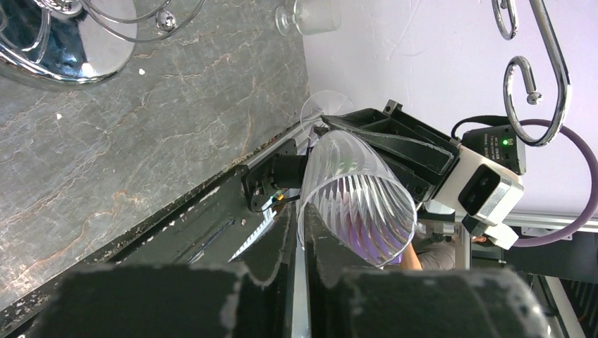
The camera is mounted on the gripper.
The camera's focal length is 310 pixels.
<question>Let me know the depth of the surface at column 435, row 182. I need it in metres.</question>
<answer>0.286 metres or so.</answer>
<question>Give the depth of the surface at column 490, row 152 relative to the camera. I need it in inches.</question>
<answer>Close to 12.7 inches.</answer>
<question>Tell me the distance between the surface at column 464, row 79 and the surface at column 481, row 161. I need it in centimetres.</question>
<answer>The distance is about 48.3 centimetres.</answer>
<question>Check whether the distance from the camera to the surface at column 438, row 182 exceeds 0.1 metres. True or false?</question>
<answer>true</answer>
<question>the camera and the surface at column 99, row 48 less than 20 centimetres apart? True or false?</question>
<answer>false</answer>
